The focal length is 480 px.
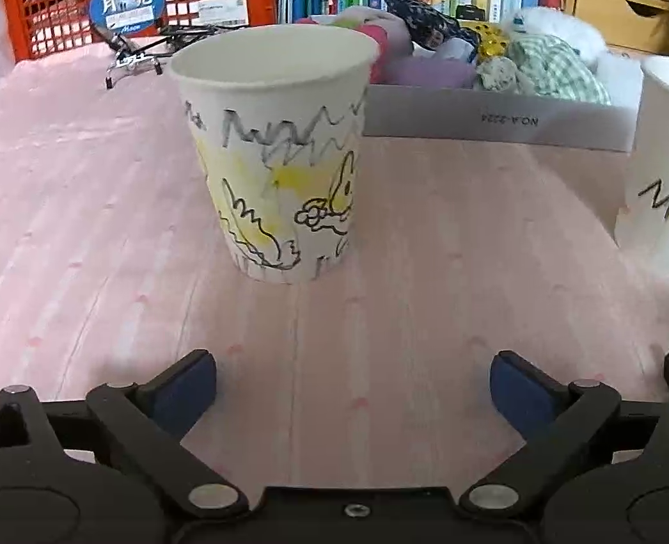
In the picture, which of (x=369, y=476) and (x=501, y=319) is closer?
(x=369, y=476)

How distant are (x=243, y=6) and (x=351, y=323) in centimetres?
46.3

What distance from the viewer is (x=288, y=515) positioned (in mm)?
59

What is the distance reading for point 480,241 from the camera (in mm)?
213

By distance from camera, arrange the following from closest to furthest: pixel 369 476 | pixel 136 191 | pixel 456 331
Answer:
pixel 369 476 → pixel 456 331 → pixel 136 191

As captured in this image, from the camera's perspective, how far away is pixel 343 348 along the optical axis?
171mm

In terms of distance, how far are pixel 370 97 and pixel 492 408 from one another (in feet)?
0.64

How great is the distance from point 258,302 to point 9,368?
110mm

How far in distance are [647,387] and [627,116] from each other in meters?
0.20

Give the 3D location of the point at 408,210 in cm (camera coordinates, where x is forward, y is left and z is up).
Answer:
(23.2, -3.6, 3.0)

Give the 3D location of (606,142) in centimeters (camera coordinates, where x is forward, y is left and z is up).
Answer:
(27.4, -18.2, 8.5)

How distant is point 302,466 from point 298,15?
53.2 centimetres

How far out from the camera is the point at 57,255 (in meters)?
0.21

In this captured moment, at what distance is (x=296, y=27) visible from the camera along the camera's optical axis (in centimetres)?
18.0

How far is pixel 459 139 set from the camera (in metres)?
0.28

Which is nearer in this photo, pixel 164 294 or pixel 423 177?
pixel 164 294

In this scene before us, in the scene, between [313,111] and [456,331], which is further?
[456,331]

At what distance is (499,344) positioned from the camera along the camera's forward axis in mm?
169

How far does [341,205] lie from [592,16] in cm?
55.3

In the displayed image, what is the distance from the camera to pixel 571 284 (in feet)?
0.62

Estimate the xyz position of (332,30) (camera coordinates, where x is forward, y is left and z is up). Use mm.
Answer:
(175, 2, 96)

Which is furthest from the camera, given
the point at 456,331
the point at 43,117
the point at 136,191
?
the point at 43,117

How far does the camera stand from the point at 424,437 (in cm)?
14.3
